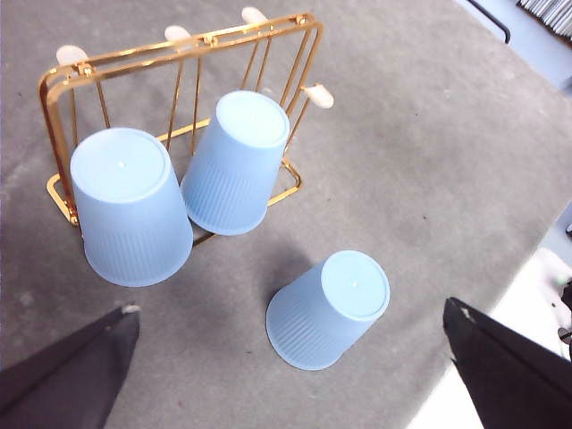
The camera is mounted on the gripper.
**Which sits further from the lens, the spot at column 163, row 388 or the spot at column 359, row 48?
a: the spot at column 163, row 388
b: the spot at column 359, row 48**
b

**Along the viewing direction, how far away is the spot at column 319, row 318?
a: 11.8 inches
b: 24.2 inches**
a

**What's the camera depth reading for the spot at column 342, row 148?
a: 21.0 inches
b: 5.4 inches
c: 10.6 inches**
a

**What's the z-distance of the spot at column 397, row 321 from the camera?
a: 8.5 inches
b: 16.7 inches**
b

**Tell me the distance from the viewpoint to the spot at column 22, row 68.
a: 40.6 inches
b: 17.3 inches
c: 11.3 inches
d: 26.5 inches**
b

